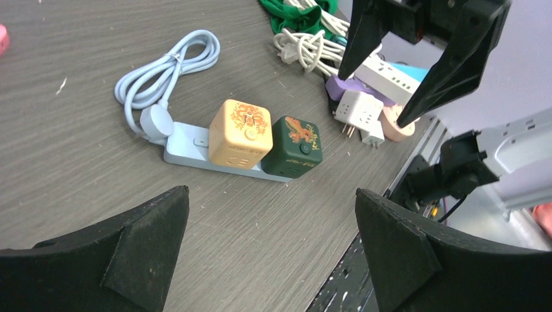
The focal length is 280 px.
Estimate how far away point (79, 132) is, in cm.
29.4
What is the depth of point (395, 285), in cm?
9.9
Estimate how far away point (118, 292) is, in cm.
8.2
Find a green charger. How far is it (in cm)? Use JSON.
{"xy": [293, 156], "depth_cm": 31.9}
